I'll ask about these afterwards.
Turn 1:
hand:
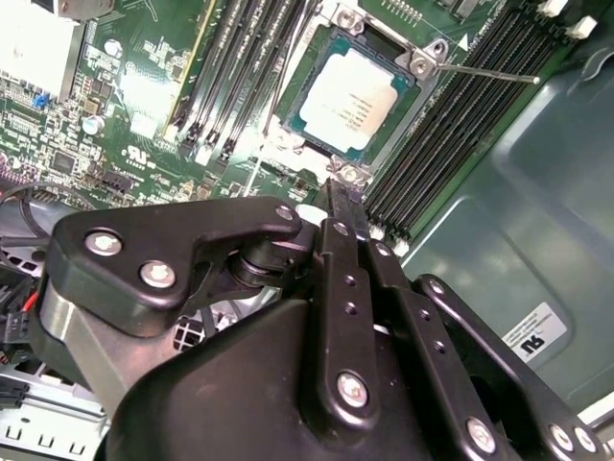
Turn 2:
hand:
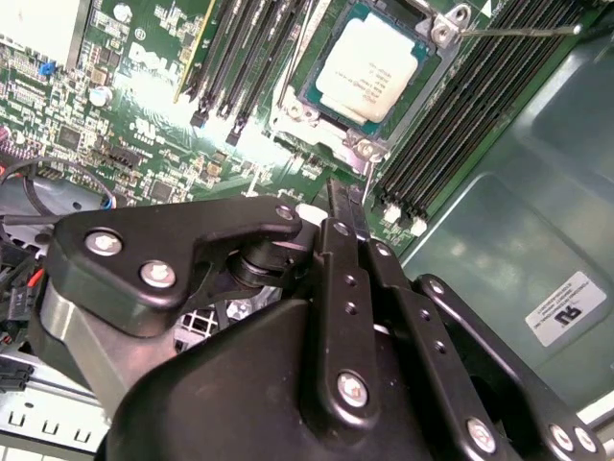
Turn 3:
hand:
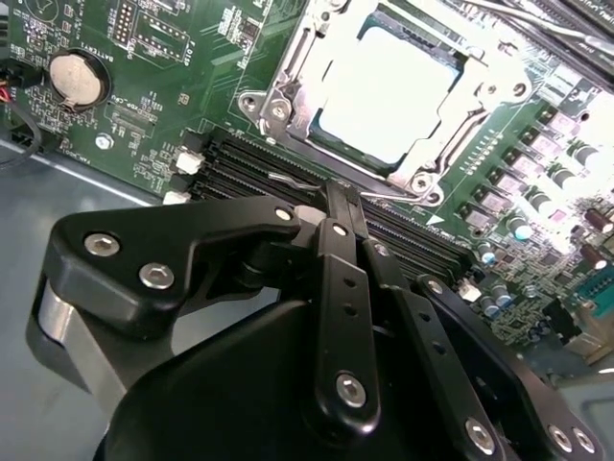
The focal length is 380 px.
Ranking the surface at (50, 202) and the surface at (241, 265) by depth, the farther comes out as the surface at (50, 202).
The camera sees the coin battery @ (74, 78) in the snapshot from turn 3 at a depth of 5.9 inches.
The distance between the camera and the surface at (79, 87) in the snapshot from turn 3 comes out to 6.0 inches.
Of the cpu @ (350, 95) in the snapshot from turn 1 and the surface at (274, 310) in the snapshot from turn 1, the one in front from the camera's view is the surface at (274, 310) in the snapshot from turn 1.
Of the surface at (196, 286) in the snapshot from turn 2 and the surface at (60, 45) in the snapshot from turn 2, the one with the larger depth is the surface at (60, 45) in the snapshot from turn 2.
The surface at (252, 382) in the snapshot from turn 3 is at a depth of 2.6 inches.
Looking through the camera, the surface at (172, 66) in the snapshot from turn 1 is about 7.9 inches away.
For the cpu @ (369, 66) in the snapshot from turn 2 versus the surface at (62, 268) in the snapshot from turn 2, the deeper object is the cpu @ (369, 66) in the snapshot from turn 2.
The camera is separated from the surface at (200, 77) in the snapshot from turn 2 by 7.8 inches.
